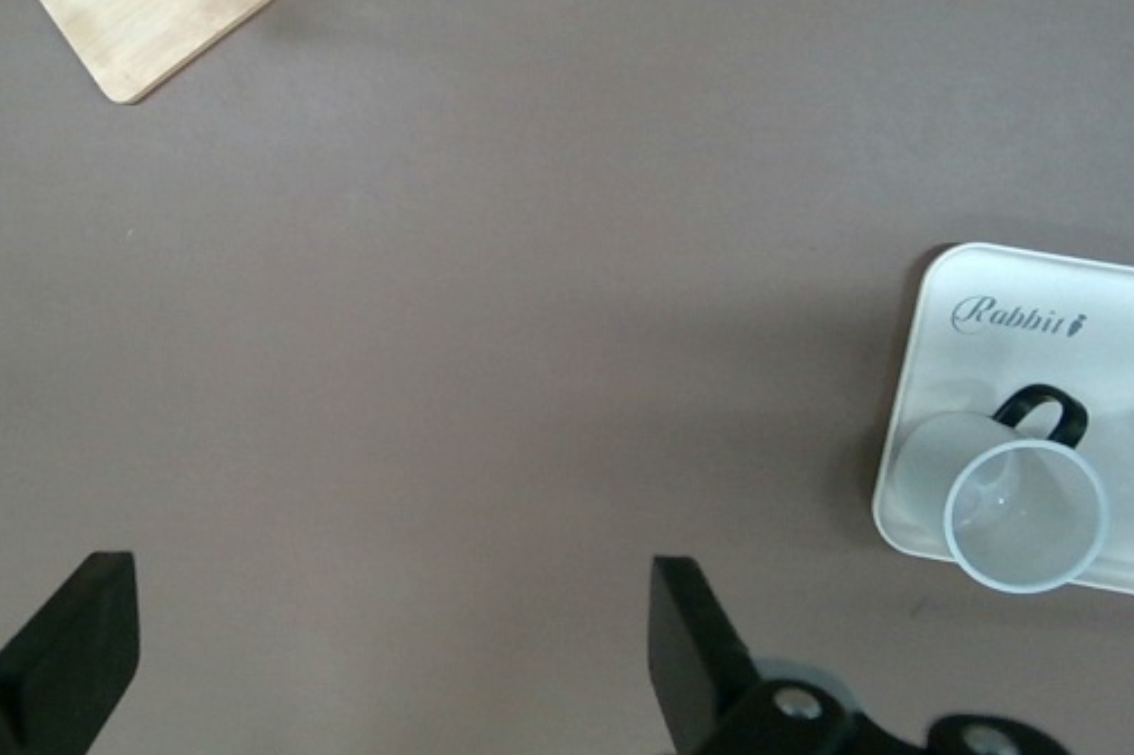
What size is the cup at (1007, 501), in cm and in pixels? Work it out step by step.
True size ≈ 11.3 cm
Edge pixels: (979, 413), (1037, 593)
Size in pixels = √((1037 − 979)² + (593 − 413)²) = 189 px
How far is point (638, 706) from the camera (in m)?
0.639
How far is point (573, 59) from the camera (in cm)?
60.1
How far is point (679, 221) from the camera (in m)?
0.605
